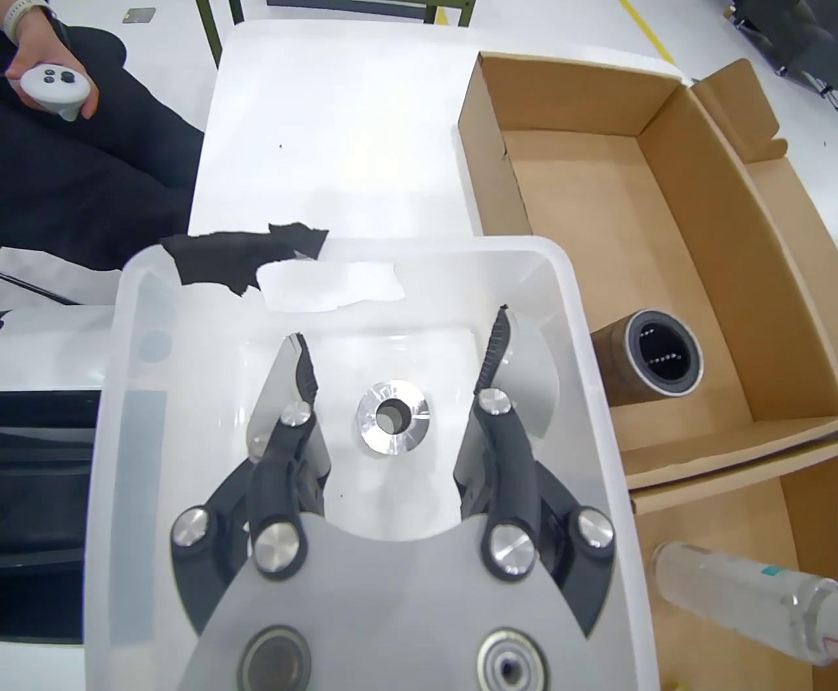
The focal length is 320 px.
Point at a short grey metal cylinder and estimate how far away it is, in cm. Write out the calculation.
Position in the image: (656, 363)
Endpoints: (638, 311), (659, 398)
Size in pixels = √((659 − 638)² + (398 − 311)²) = 89 px
Real size ≈ 4.9 cm
Depth = focal length × real size / size in pixels = 320 × 4.9 / 89 = 17.6 cm
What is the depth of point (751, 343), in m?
0.235
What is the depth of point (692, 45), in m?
1.636
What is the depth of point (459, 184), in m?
0.281
